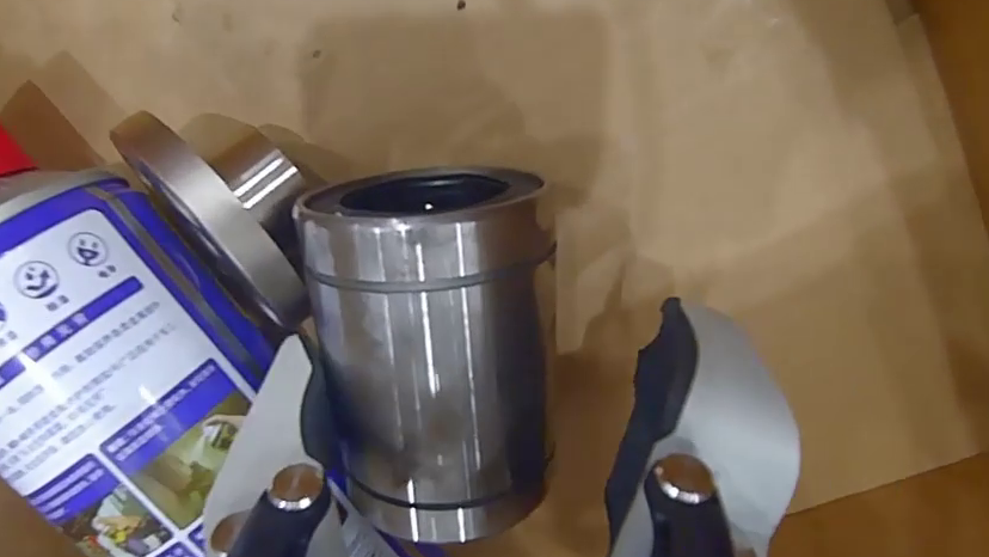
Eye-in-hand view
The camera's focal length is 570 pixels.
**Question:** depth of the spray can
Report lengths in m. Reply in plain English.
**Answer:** The spray can is at a depth of 0.106 m.

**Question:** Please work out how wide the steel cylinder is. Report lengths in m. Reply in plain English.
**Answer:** The span of the steel cylinder from edge to edge is 0.041 m.

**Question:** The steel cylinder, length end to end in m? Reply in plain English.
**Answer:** The estimated length of the steel cylinder is 0.072 m.

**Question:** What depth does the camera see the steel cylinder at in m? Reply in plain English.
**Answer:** The steel cylinder sits 0.096 m from the camera.

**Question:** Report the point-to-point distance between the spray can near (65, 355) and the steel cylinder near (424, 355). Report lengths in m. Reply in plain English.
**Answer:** From the spray can to the steel cylinder it is 0.069 m.

